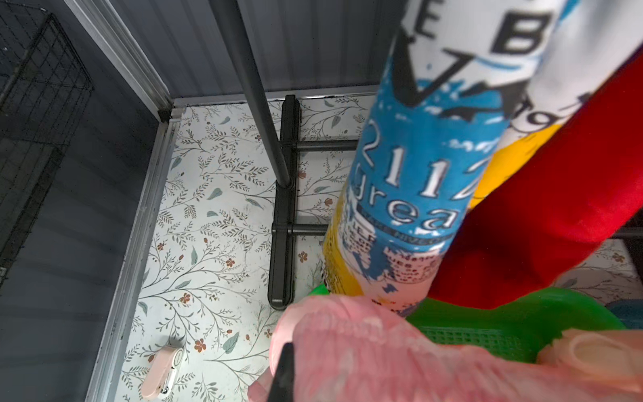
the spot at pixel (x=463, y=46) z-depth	6.9 centimeters
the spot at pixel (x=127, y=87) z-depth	52.9 centimeters
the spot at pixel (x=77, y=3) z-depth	40.9 centimeters
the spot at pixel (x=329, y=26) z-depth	50.8 centimeters
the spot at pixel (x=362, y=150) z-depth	11.6 centimeters
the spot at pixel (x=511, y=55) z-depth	6.8 centimeters
